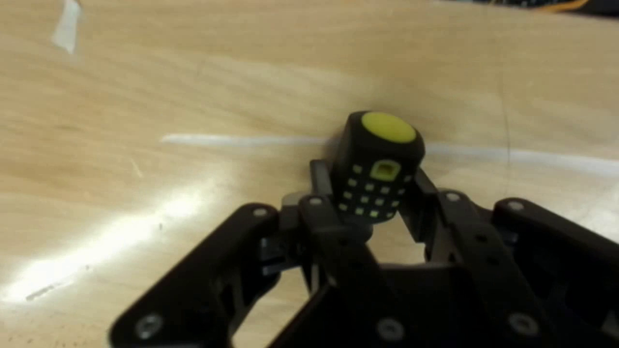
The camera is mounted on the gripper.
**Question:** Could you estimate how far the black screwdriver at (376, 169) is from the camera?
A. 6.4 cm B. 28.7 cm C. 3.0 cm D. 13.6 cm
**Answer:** D.

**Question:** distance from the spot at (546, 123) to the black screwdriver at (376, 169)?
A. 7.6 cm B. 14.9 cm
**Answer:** A.

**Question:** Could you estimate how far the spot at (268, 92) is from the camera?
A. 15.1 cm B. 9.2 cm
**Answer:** A.

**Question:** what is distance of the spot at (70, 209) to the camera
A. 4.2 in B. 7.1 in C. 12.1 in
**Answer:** B.

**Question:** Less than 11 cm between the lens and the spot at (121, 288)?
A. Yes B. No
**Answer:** B.

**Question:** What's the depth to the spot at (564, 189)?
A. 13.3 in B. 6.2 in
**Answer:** B.

